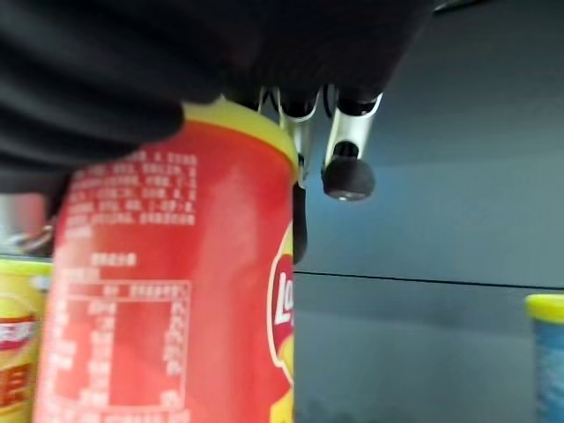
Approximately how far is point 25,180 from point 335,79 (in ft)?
0.242

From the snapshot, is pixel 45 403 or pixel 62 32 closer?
pixel 62 32

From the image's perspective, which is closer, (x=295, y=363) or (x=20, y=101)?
(x=20, y=101)

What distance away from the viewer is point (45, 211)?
0.225ft

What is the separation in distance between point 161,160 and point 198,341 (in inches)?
1.62

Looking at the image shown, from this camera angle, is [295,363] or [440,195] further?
[295,363]

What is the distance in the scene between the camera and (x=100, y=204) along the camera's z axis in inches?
2.46

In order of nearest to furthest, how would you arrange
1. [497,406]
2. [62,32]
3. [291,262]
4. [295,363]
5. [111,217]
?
[62,32], [111,217], [291,262], [497,406], [295,363]

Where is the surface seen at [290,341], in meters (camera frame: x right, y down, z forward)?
(0.006, 0.033, 0.079)

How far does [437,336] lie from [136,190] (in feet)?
0.805

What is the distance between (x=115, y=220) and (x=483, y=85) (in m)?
0.306

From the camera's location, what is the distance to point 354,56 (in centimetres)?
6.1

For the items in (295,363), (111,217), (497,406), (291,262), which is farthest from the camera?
(295,363)

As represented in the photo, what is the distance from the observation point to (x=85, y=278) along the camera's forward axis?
0.198 feet

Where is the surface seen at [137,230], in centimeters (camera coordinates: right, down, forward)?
(-2.9, 0.1, 6.1)

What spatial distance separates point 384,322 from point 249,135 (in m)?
0.224

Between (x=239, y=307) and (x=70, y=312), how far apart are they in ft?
0.119

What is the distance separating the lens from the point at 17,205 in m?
0.064

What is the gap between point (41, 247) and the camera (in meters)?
0.074

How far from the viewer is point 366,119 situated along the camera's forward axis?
10.4cm

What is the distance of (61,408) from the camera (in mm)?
61

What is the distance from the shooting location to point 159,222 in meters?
0.062

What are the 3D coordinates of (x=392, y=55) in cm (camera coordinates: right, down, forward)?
(2.7, -3.8, 6.2)
